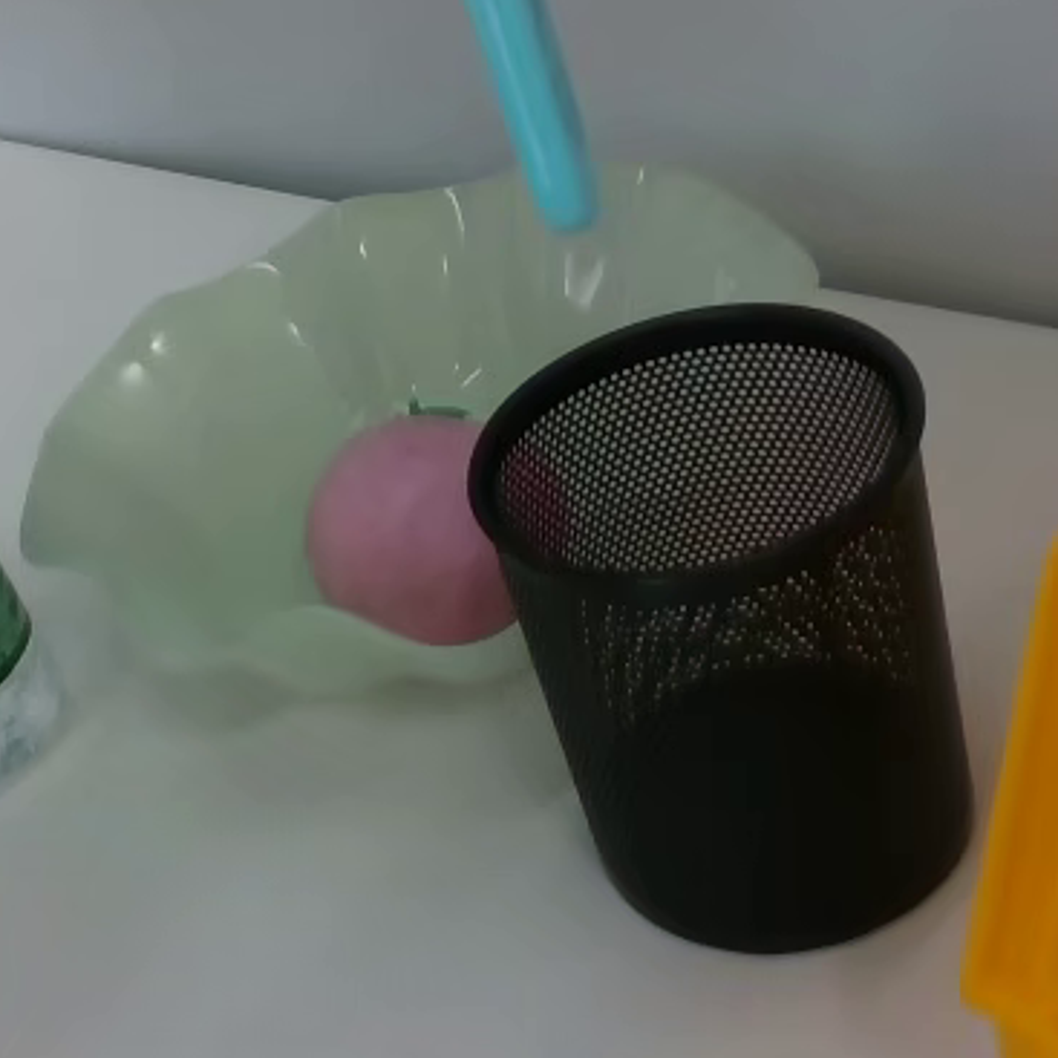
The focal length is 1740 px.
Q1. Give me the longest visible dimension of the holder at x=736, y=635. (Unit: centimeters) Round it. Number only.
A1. 13

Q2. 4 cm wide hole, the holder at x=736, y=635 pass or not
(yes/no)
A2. No

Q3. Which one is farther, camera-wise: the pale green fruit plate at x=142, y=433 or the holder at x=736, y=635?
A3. pale green fruit plate

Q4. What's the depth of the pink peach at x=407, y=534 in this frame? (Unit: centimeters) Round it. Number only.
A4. 42

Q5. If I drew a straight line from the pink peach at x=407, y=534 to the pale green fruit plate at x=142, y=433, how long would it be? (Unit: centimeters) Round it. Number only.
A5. 13

